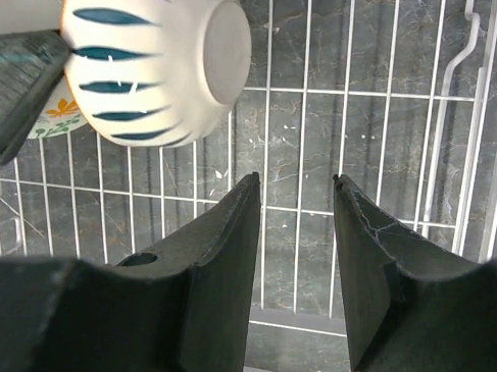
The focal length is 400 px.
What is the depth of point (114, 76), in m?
0.171
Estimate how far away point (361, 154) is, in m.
0.309
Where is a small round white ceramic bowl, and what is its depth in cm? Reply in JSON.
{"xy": [154, 29], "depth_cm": 17.1}
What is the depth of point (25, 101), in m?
0.168
